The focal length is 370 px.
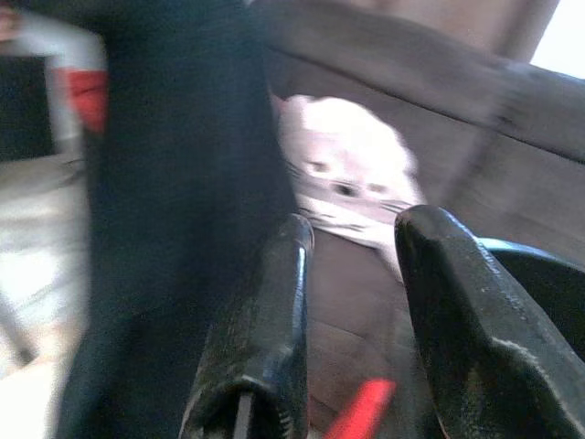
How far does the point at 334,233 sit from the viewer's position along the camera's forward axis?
76.2 cm

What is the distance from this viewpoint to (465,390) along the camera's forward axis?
0.061 meters

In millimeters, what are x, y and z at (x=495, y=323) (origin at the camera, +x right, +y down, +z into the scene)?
(31, 17, 56)

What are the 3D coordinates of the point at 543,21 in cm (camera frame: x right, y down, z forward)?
(60.8, -47.1, 89.8)

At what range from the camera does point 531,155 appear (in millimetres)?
876

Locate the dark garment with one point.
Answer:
[173,182]

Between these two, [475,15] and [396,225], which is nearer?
[396,225]

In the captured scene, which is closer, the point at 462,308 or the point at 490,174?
the point at 462,308

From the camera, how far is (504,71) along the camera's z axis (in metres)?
0.902

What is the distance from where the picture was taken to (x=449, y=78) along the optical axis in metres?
0.931

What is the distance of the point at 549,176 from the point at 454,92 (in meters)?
0.298

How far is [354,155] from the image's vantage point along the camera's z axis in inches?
28.89

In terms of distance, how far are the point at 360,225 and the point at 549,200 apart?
45.8cm

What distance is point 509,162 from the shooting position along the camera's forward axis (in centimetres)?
88.6

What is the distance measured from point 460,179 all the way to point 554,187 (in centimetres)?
20.1

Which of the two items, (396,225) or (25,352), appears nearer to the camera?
(396,225)

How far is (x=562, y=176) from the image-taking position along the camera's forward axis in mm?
849

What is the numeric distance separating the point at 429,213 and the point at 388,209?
69.6cm
